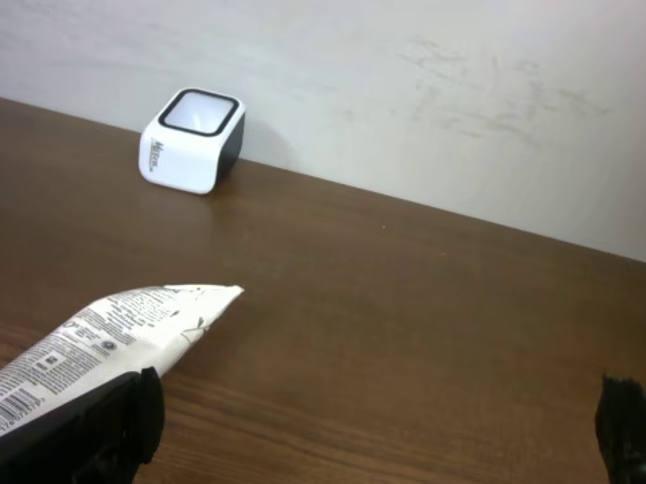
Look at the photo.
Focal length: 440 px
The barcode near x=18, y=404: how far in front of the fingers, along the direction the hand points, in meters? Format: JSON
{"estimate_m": 0.080}
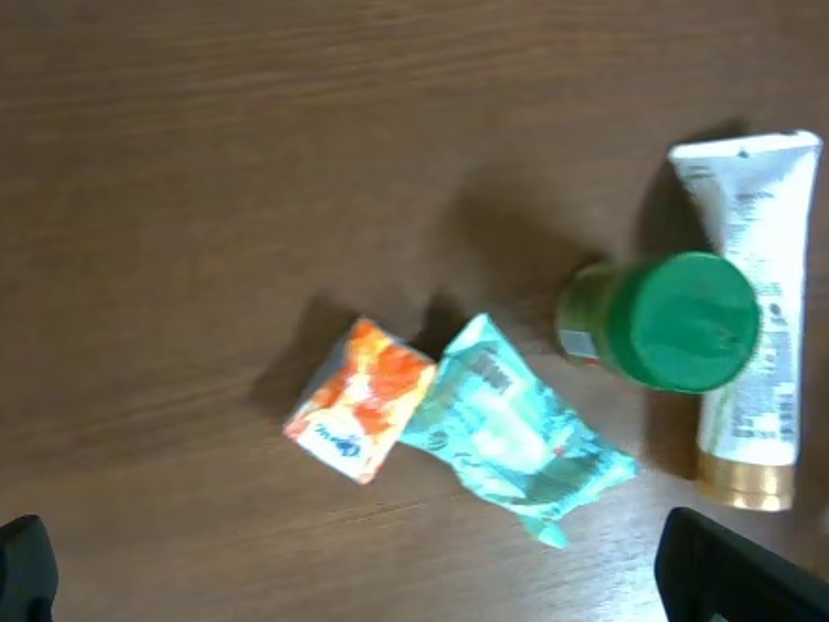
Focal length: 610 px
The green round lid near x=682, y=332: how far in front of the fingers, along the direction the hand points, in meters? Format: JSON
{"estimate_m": 0.183}
